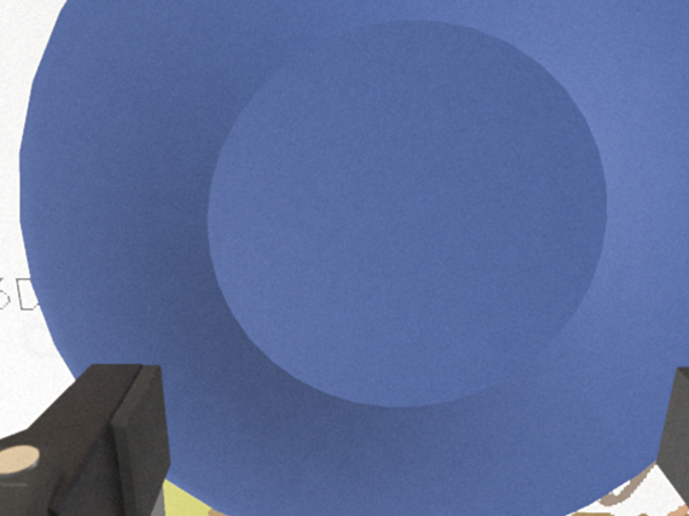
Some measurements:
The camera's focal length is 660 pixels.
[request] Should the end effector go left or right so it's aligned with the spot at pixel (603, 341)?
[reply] right
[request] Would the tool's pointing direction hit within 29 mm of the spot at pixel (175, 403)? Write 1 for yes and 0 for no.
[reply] 0
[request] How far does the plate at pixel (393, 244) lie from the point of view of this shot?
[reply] 153 mm
